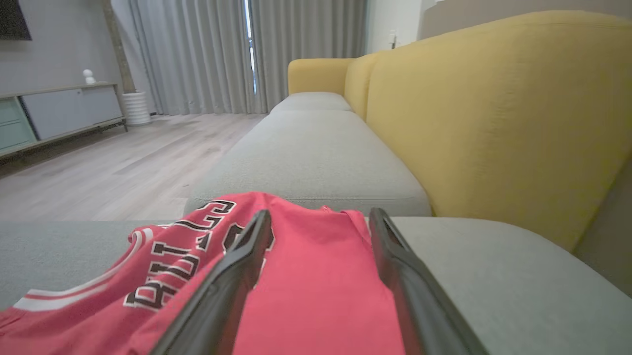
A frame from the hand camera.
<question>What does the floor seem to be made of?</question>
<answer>Wood or wood-look planks</answer>
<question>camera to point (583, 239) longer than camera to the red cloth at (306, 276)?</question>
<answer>Yes.</answer>
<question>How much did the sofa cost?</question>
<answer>The photo can't tell us the sofa's price.</answer>
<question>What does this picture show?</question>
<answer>A gripper is positioned over a red jersey with lettering on a grey and yellow sofa, in a room with grey curtains and a low cabinet.</answer>
